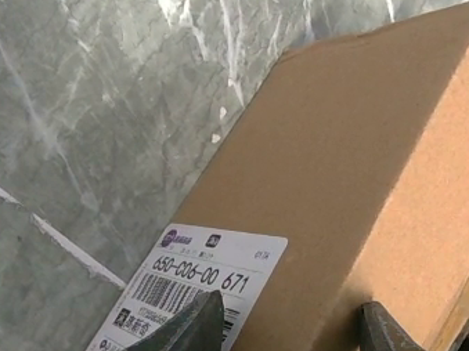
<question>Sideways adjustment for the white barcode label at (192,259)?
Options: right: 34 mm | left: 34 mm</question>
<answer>left: 34 mm</answer>
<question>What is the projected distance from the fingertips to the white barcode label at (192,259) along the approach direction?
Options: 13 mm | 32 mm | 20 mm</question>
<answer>32 mm</answer>
